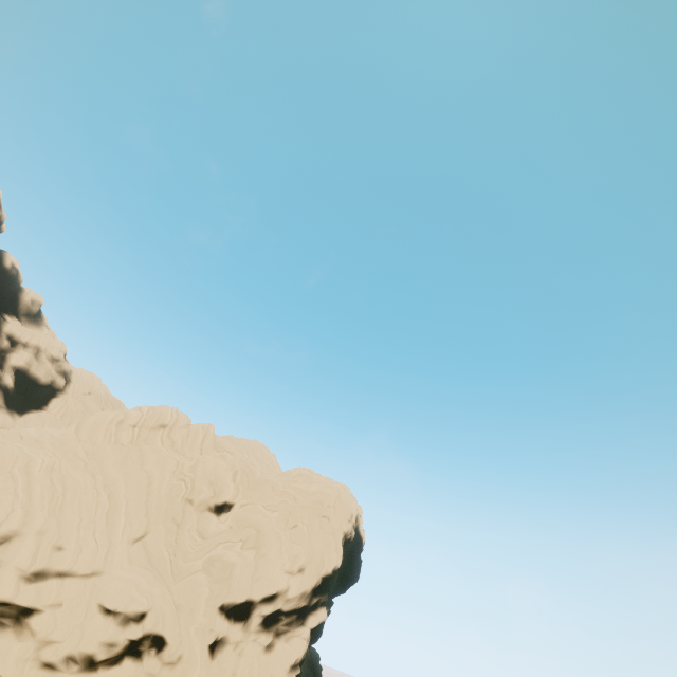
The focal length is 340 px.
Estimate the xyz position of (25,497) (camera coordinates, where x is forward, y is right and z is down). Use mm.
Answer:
(25266, -23331, 11883)

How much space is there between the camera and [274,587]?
1125 inches

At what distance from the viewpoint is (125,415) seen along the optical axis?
39.7 meters

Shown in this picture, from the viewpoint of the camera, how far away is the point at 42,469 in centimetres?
2792

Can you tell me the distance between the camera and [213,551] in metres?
29.9

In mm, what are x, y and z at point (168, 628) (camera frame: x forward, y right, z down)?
(24438, -12257, 20963)

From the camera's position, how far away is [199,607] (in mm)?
26234

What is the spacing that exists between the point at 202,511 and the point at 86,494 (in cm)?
1054

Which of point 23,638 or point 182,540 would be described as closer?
point 23,638

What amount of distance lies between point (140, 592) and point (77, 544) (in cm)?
619

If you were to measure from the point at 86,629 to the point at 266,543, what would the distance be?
13134 millimetres

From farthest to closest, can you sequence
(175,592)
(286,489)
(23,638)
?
(286,489), (175,592), (23,638)

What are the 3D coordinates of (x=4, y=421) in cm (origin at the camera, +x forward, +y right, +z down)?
(7388, -7284, 1812)

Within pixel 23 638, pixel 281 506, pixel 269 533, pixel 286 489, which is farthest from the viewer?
pixel 286 489

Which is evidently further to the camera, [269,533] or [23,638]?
[269,533]

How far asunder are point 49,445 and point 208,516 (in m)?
16.5

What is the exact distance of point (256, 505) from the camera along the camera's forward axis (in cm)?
3466

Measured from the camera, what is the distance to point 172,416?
141 ft

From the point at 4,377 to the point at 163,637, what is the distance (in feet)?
269

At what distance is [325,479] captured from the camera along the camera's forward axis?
43375mm

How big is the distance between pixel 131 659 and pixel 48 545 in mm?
9960

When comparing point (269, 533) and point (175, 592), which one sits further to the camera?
point (269, 533)

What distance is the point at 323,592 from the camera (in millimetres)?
31109
